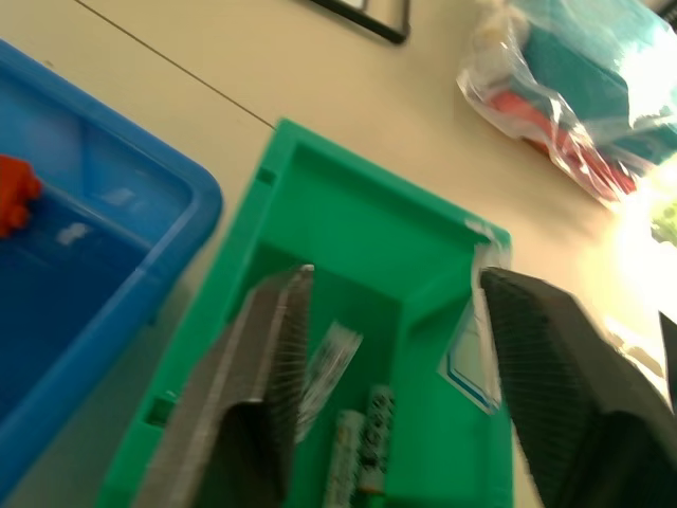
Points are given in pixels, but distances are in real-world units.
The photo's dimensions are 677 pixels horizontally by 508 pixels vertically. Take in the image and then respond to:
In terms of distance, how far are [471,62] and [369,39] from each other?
9.4 cm

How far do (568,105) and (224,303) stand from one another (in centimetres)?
36.6

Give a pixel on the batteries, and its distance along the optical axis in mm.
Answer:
(364, 445), 190 mm

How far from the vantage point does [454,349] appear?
185 millimetres

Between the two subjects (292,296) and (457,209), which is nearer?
(292,296)

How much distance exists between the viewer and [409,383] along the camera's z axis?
0.672 ft

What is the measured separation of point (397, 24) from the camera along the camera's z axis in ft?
1.34

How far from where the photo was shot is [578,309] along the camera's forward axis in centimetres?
7.3

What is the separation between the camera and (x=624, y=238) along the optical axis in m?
0.42

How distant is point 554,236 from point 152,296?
34.8cm

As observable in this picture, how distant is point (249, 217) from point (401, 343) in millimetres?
120

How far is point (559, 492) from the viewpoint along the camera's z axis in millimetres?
66

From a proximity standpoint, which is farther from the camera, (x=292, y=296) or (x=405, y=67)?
(x=405, y=67)

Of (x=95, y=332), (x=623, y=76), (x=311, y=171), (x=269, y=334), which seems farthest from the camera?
(x=623, y=76)

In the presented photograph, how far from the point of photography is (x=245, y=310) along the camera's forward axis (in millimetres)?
73

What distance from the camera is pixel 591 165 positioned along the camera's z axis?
39.5 centimetres

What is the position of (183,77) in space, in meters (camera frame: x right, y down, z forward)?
(-0.095, -0.111, 0.263)

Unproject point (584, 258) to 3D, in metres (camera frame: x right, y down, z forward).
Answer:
(0.227, 0.005, 0.374)
